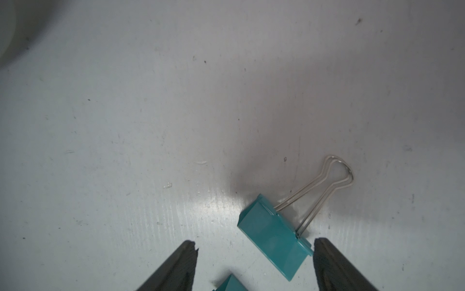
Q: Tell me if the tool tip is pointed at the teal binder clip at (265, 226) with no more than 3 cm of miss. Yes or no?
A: yes
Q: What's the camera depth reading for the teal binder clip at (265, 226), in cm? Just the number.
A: 11.1
